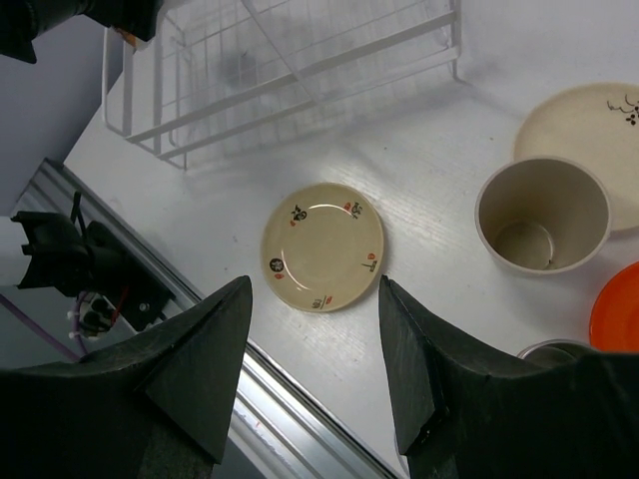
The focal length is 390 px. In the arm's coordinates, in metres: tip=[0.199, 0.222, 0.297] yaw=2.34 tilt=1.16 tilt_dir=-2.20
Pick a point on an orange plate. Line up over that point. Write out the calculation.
Orange plate: at (615, 309)
Going straight down, the gripper lands at: (426, 319)
Error right in the image ≈ 0.167 m
Error up in the image ≈ 0.004 m
Image right, in the arm's axes = (cos(yaw), sin(yaw)) = (cos(2.34), sin(2.34)) = (-0.696, 0.718)
Image up, in the arm's axes = (-sin(yaw), cos(yaw)) = (-0.718, -0.696)
Move = error right * image right + error up * image up = 0.167 * (-0.696, 0.718) + 0.004 * (-0.718, -0.696) = (-0.119, 0.117) m
Goal = tip + move = (0.199, 0.222) + (-0.119, 0.117) = (0.080, 0.339) m
Distance to move = sqrt((-0.119)^2 + 0.117^2) = 0.167 m
Lined up to begin with (within 0.02 m)? 0.167 >= 0.02, so no
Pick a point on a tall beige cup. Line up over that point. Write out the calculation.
Tall beige cup: at (542, 210)
Going straight down, the gripper lands at: (426, 319)
Error right in the image ≈ 0.116 m
Error up in the image ≈ 0.094 m
Image right, in the arm's axes = (cos(yaw), sin(yaw)) = (cos(2.34), sin(2.34)) = (-0.696, 0.718)
Image up, in the arm's axes = (-sin(yaw), cos(yaw)) = (-0.718, -0.696)
Move = error right * image right + error up * image up = 0.116 * (-0.696, 0.718) + 0.094 * (-0.718, -0.696) = (-0.148, 0.018) m
Goal = tip + move = (0.199, 0.222) + (-0.148, 0.018) = (0.051, 0.240) m
Distance to move = sqrt((-0.148)^2 + 0.018^2) = 0.149 m
Lined up to begin with (within 0.02 m)? 0.149 >= 0.02, so no
